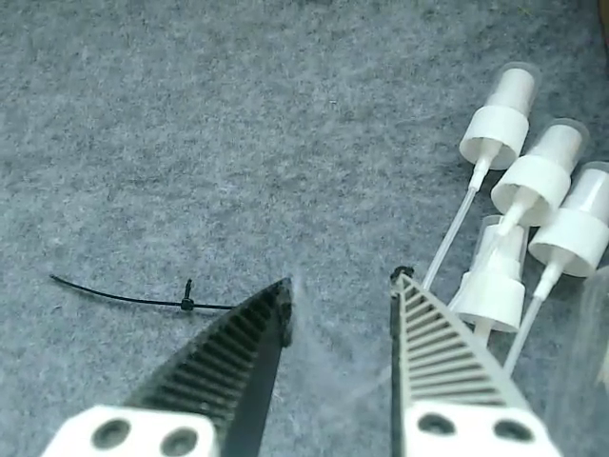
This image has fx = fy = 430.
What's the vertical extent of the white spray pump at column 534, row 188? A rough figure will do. As it sits, the white spray pump at column 534, row 188 is 2 cm tall.
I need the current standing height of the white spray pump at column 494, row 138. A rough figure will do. The white spray pump at column 494, row 138 stands 2 cm high.
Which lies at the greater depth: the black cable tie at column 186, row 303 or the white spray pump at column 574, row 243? In terms of distance to the camera, between the black cable tie at column 186, row 303 and the white spray pump at column 574, row 243 the larger belongs to the black cable tie.
